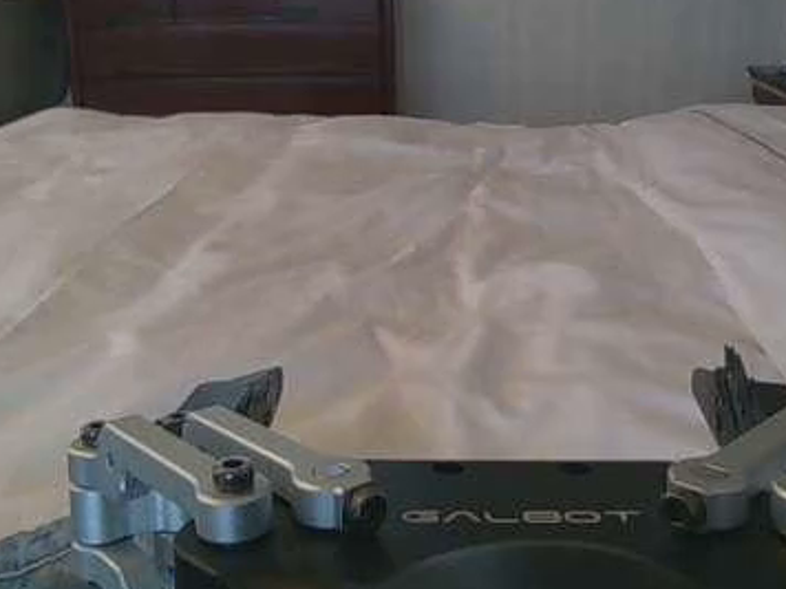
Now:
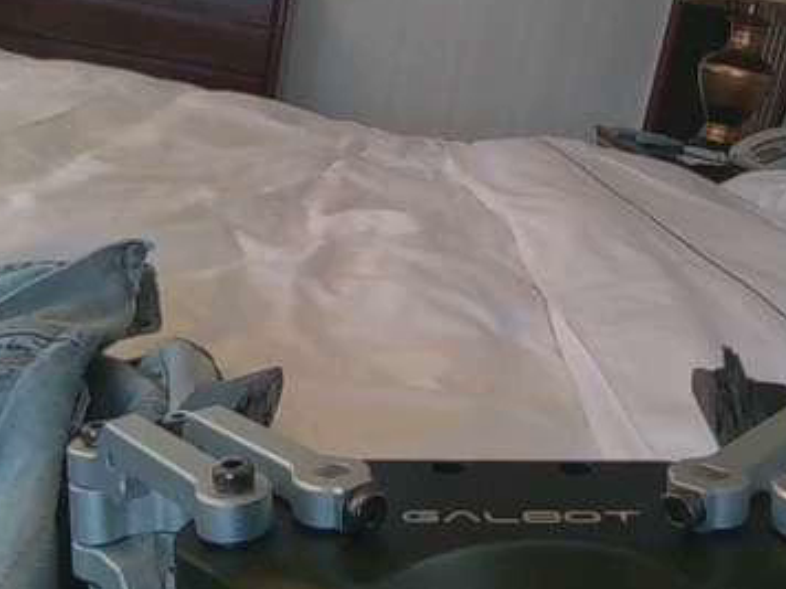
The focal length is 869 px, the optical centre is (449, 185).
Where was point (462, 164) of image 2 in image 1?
[616, 156]
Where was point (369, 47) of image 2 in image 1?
[484, 21]
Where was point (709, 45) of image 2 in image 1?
out of view
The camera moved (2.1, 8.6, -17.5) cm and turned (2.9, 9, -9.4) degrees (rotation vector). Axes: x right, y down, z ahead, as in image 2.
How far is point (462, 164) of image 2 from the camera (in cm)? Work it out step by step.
Match in image 1: (616, 156)
Lens distortion: small
Without the rotation = (616, 156) rotated by (-2.9, -9, 9.4) degrees = (477, 216)
Parallax in y = 216 − 164 = 52 px
Pixels from centre = 216 − 185 = 31 px
Depth = (focal length × move down − pixels from centre × move ahead) ÷ parallax = (869 × 8.6 − 31 × (-17.5)) ÷ 52 = (7473.4 − (-542.5)) ÷ 52 = 8015.9 ÷ 52 = 154.2 cm
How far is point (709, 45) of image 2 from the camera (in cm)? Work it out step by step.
Match in image 1: out of view, so can't triangulate
Depth by eye ≈ 361.1 cm
